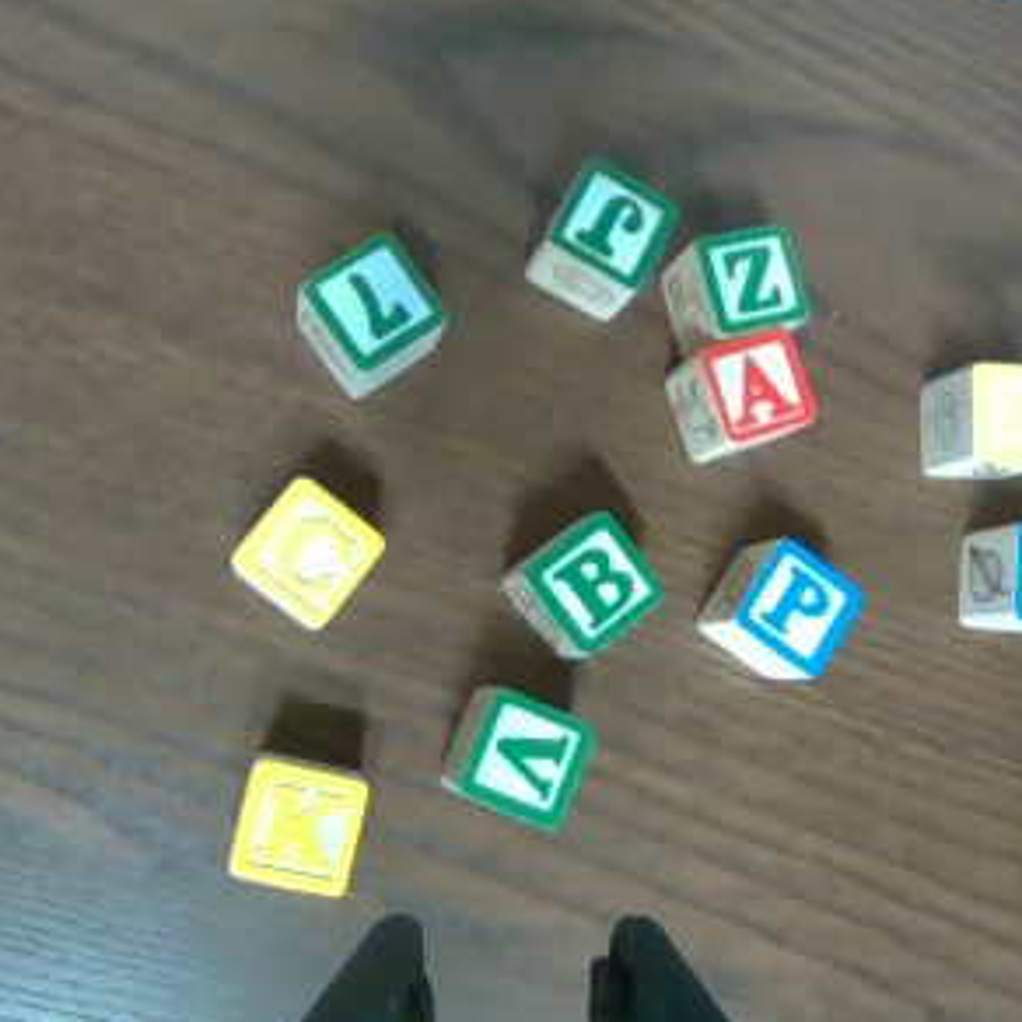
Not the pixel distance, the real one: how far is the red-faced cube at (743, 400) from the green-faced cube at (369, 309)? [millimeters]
The real-world distance between the red-faced cube at (743, 400) and the green-faced cube at (369, 309) is approximately 109 mm.
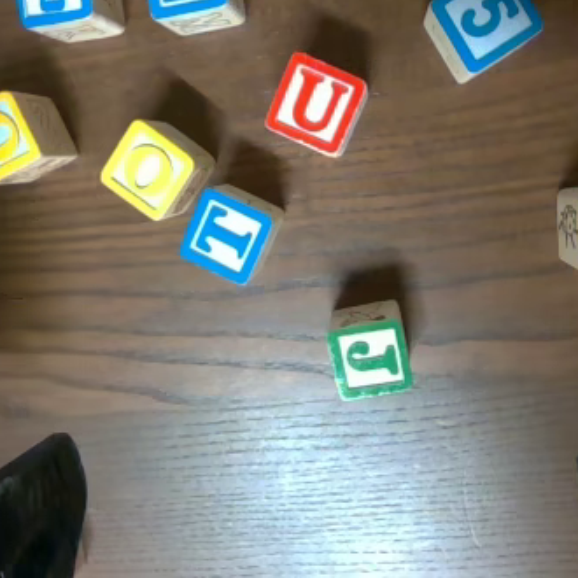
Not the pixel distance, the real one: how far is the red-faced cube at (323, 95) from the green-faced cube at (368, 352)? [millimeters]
The real-world distance between the red-faced cube at (323, 95) and the green-faced cube at (368, 352) is approximately 100 mm.
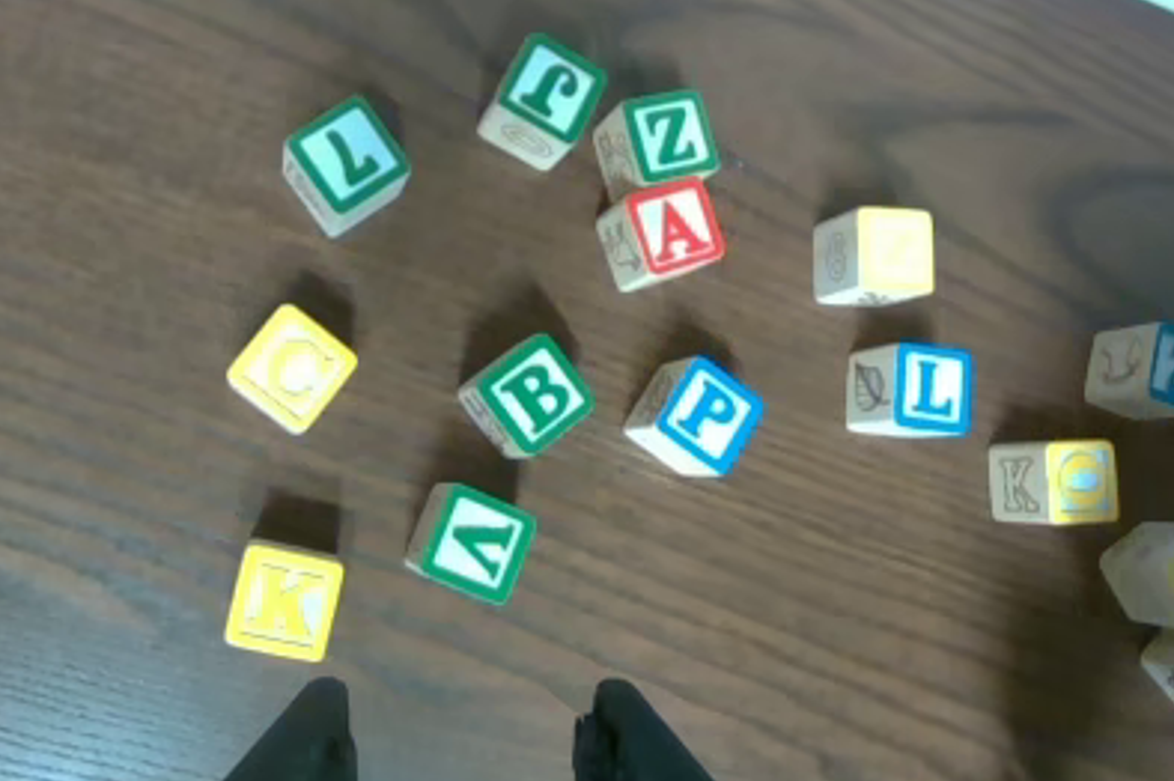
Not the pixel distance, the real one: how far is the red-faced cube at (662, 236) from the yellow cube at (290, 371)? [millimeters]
The real-world distance between the red-faced cube at (662, 236) and the yellow cube at (290, 371) is approximately 132 mm.
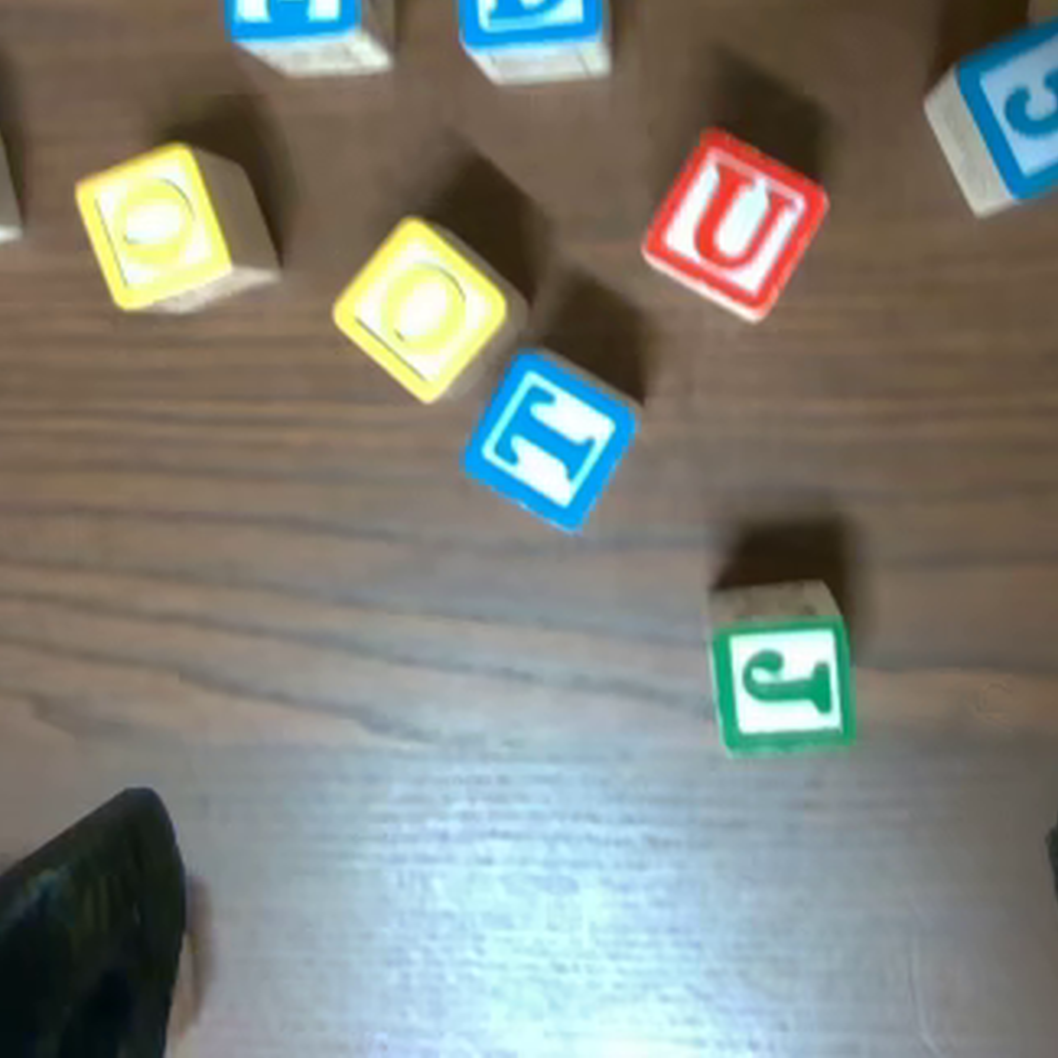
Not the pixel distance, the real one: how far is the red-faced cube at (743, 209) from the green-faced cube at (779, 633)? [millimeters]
The real-world distance between the red-faced cube at (743, 209) and the green-faced cube at (779, 633) is approximately 92 mm.
